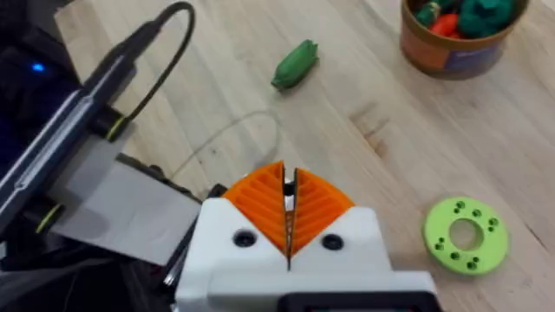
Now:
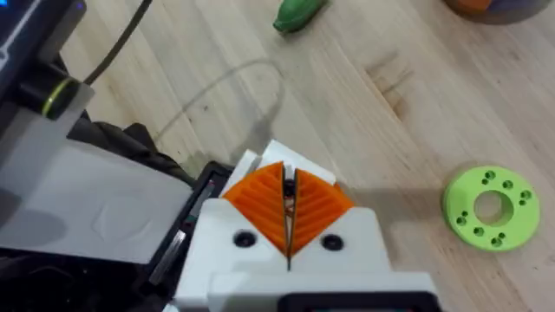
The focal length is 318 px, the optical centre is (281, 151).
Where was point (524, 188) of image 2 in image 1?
[491, 216]
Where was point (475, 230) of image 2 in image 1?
[452, 255]
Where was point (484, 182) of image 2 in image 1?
[456, 211]
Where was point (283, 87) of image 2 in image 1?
[280, 133]
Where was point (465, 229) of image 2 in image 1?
[443, 254]
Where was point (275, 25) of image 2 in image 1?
[272, 83]
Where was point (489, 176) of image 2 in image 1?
[460, 206]
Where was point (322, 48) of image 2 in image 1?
[312, 100]
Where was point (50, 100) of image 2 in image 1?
[112, 129]
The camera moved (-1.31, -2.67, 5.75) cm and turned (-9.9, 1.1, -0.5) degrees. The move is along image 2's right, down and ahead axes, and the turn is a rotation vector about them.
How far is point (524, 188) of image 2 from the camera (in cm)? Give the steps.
Same point in image 1: (491, 216)
Lens distortion: small
Corrected for the turn = (491, 216) rotated by (9.9, -1.1, 0.5) degrees = (478, 161)
Parallax in x = 478 − 524 = -46 px
Pixels from centre = 478 − 281 = 197 px
Depth = (focal length × move right − pixels from centre × move ahead) ÷ parallax = (318 × (-1.31) − 197 × 5.75) ÷ (-46) = (-416.58 − 1132.75) ÷ (-46) = -1549.33 ÷ (-46) = 33.7 cm
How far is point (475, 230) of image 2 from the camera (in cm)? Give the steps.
Same point in image 1: (452, 255)
Lens distortion: small
Corrected for the turn = (452, 255) rotated by (9.9, -1.1, 0.5) degrees = (437, 198)
Parallax in x = 437 − 475 = -38 px
Pixels from centre = 437 − 281 = 156 px
Depth = (focal length × move right − pixels from centre × move ahead) ÷ parallax = (318 × (-1.31) − 156 × 5.75) ÷ (-38) = (-416.58 − 897) ÷ (-38) = -1313.58 ÷ (-38) = 34.6 cm
